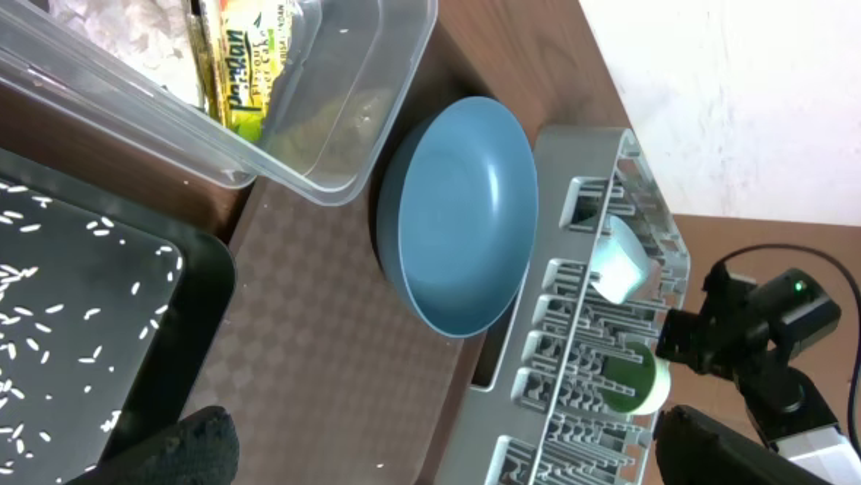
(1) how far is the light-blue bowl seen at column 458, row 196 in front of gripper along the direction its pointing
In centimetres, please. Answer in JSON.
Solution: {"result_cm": 35.9}
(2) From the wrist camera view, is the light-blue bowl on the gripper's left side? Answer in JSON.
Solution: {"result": false}
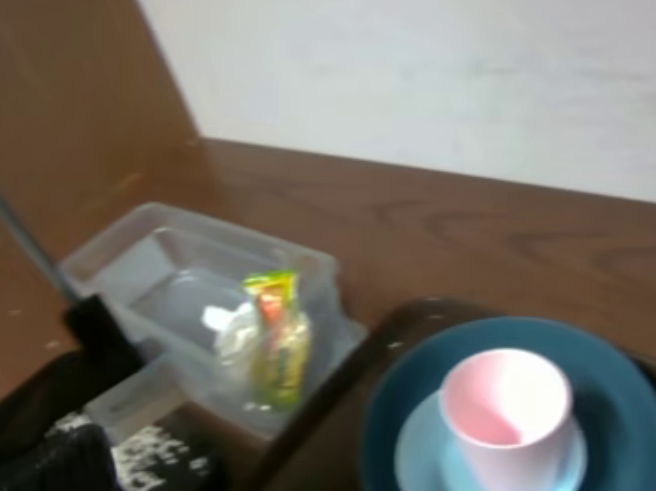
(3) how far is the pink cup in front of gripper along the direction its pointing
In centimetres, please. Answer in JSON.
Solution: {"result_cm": 24.0}
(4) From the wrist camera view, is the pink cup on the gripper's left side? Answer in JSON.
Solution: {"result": false}
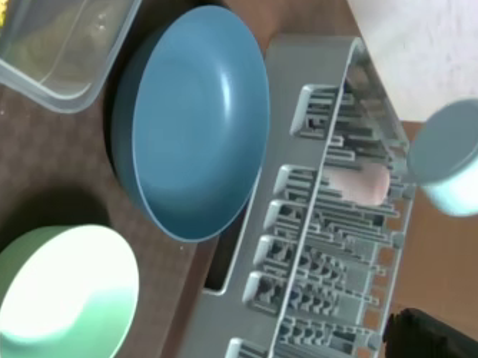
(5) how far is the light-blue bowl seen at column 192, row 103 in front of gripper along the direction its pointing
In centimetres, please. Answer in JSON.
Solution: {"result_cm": 36.0}
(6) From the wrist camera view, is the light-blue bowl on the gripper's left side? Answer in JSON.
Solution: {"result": false}
